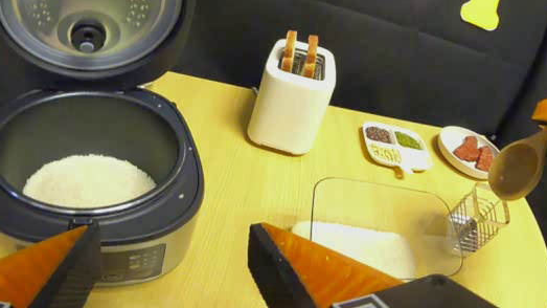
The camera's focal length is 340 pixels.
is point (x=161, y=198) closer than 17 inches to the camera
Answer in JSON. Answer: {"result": true}
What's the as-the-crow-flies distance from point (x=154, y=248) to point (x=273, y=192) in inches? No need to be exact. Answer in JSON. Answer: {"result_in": 11}
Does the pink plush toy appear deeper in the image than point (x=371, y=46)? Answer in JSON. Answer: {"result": null}
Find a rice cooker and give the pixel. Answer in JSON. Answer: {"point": [87, 189]}
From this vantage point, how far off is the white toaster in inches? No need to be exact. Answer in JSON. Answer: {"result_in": 21}
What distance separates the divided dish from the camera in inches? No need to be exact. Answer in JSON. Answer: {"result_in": 27}
